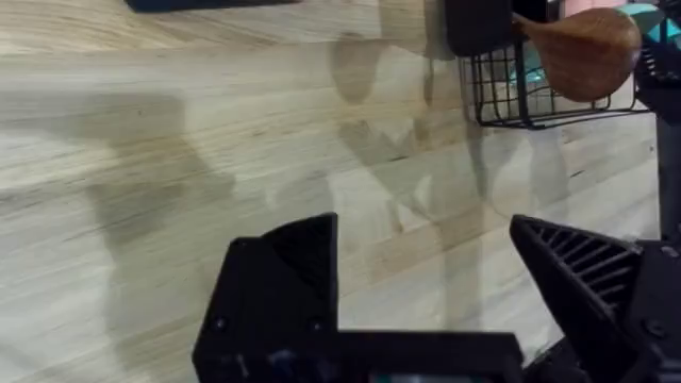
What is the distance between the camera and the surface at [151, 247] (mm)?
It's roughly 330mm from the lens.
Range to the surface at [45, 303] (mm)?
Roughly 293mm.
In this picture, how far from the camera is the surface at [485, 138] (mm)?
Approximately 553mm.
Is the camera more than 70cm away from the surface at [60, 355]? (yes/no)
No
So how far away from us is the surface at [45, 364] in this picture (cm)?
Roughly 29.4cm.
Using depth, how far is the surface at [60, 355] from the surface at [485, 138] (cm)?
approx 53.6cm
